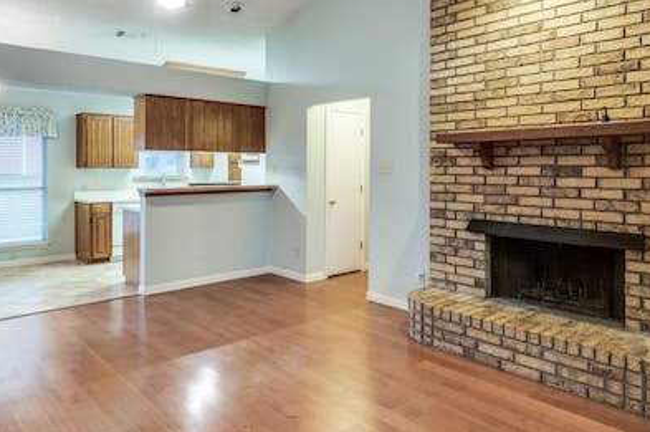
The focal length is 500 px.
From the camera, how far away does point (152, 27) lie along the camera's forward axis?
5.56m

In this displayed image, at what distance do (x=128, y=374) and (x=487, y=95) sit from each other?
332 centimetres

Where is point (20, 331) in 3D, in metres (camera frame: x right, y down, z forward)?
(-2.48, 0.94, 3.92)

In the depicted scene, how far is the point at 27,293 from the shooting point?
5.10 meters

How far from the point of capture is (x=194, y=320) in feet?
14.3

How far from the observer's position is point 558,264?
12.5 feet

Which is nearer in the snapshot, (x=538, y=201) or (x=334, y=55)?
(x=538, y=201)

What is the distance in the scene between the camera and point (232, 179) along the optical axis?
320 inches

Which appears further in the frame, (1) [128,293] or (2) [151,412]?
(1) [128,293]

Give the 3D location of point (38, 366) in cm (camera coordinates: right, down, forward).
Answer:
(-193, 101, 326)

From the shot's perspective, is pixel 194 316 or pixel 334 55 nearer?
pixel 194 316

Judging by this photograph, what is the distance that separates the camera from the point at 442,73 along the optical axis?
4.28m

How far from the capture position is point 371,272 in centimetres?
506

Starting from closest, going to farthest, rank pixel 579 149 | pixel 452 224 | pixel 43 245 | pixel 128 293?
1. pixel 579 149
2. pixel 452 224
3. pixel 128 293
4. pixel 43 245

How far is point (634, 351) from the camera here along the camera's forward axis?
3.01 m

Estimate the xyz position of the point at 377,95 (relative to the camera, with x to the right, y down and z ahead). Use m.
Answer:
(0.50, -1.19, 4.90)

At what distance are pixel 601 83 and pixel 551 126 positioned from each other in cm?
47

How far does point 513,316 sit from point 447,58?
2.14 m

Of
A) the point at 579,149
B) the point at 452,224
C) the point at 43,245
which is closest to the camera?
the point at 579,149

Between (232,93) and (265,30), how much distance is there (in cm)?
98

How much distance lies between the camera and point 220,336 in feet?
13.0

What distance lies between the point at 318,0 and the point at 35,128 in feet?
13.8

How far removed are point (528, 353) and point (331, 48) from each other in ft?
11.8
